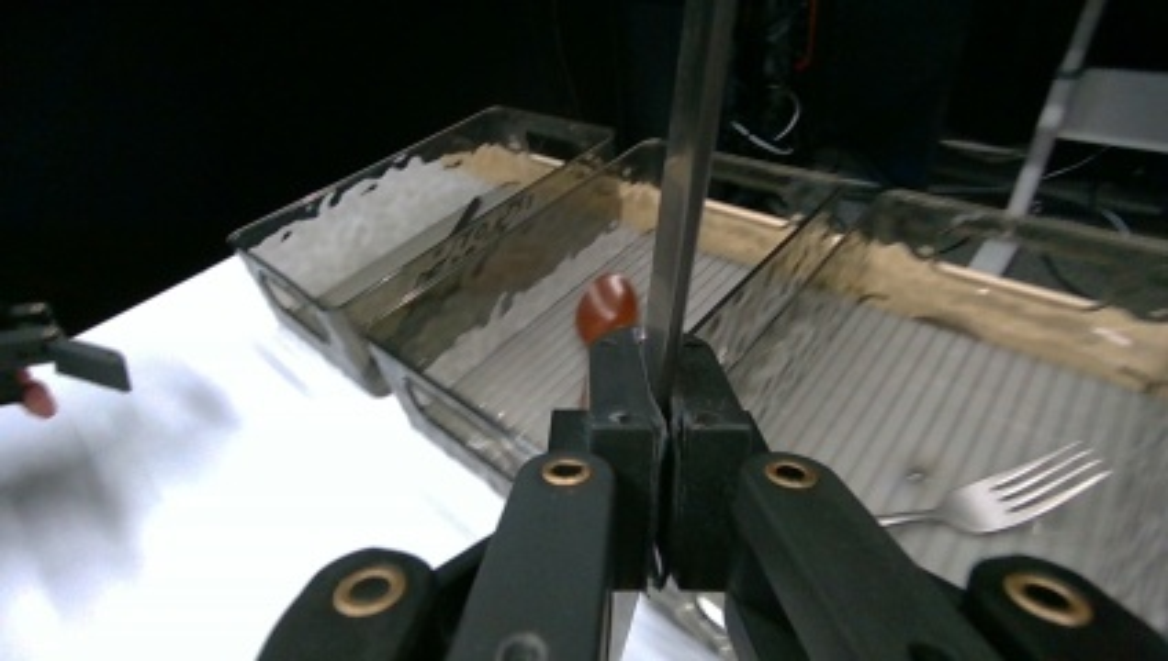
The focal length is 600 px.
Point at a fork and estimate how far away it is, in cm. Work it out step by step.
Location: (1012, 497)
Edges: (986, 479), (1005, 528)
Size in pixels = √((1005 - 986)² + (528 - 479)²) = 53 px
Real size ≈ 2.3 cm
Distance = focal length · real size / size in pixels = 600 · 2.3 / 53 = 26.0 cm
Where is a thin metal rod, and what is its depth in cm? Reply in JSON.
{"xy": [706, 28], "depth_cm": 6.8}
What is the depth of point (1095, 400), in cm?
30.8
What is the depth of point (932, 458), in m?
0.297
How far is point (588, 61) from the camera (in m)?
1.479
